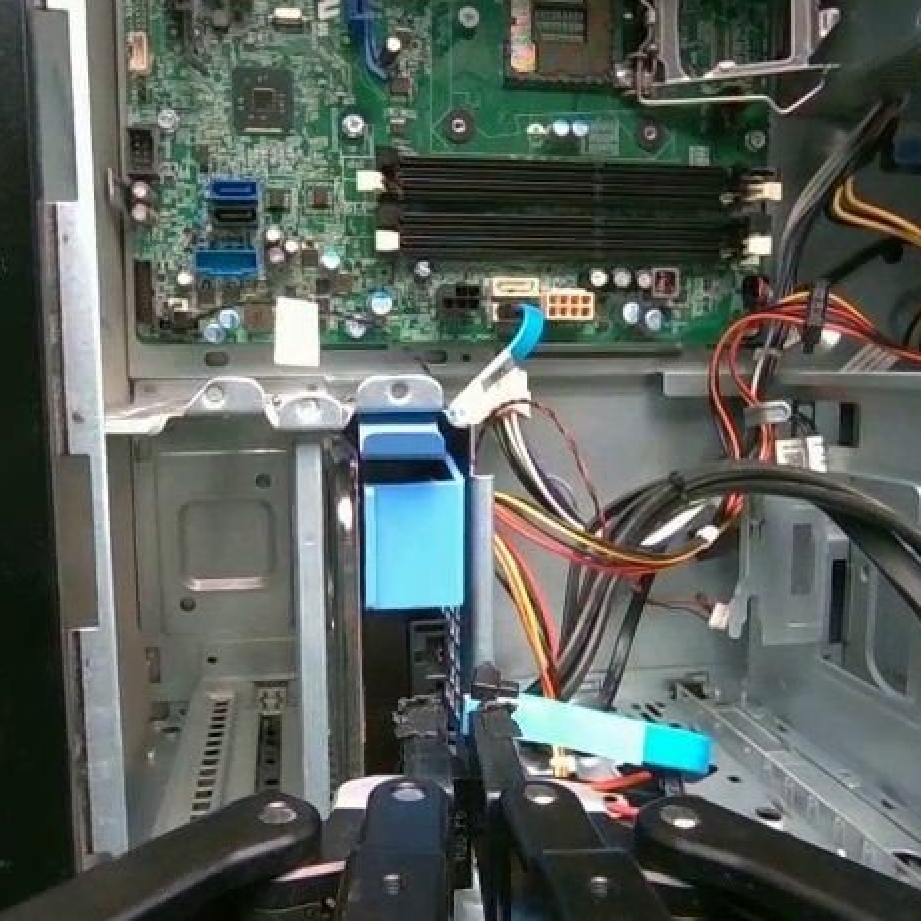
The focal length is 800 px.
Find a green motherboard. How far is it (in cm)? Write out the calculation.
Position in the image: (281, 79)
Opposite edges: (127, 153), (763, 153)
Apparent size = 763 - 127 = 636 px
Physical size ~ 25.0 cm
Distance = focal length * physical size / apparent size = 800 * 25.0 / 636 = 31.4 cm
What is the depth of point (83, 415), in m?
0.15
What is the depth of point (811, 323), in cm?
28.5
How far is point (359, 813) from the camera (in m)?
0.12
